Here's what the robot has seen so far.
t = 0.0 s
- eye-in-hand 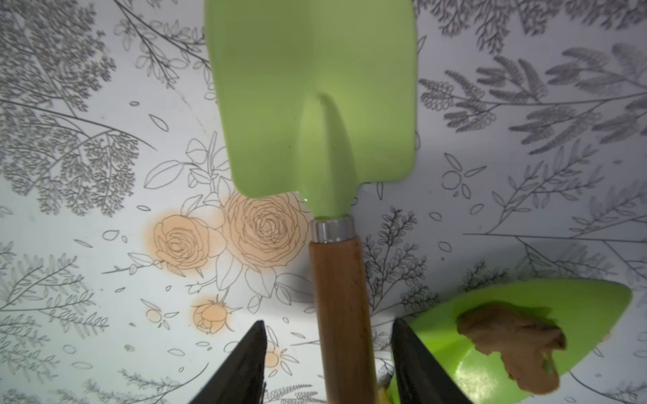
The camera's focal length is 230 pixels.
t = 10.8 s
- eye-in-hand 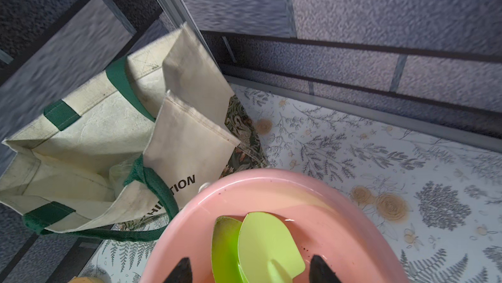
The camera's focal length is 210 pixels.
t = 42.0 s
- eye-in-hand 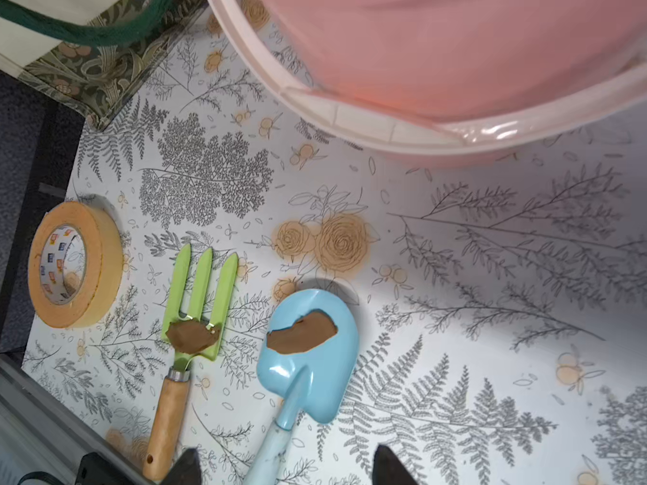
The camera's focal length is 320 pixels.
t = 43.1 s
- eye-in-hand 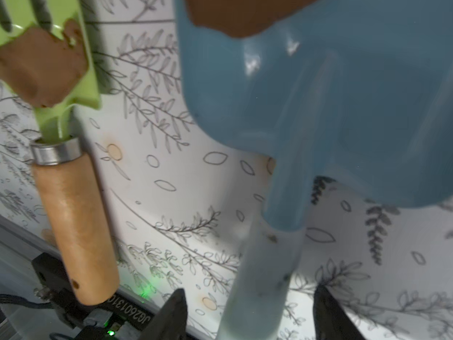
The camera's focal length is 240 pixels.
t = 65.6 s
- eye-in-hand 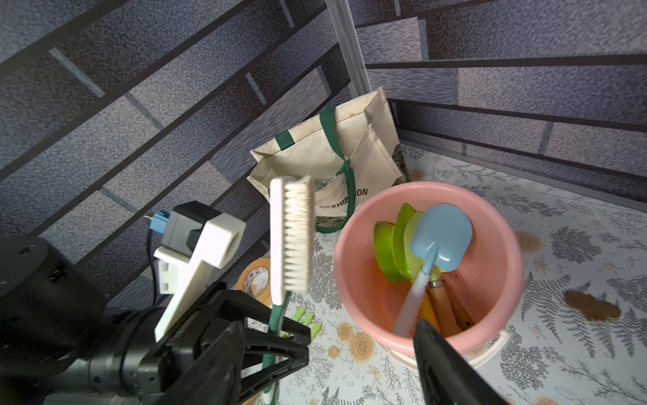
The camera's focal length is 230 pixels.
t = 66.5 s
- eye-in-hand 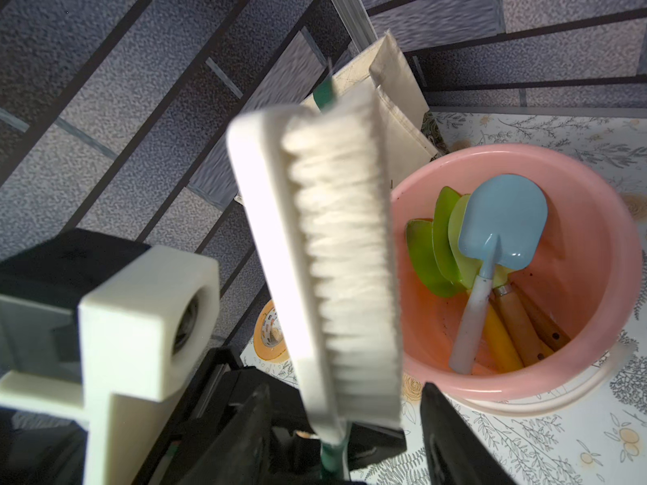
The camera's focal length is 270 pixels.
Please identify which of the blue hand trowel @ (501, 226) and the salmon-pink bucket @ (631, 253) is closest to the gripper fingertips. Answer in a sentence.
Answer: Looking at the blue hand trowel @ (501, 226) and the salmon-pink bucket @ (631, 253), the one closer to the robot's fingers is the salmon-pink bucket.
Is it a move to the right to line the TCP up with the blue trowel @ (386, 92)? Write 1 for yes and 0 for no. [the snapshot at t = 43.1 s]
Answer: 1
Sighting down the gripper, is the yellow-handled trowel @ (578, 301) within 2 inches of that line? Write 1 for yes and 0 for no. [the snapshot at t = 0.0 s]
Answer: 0
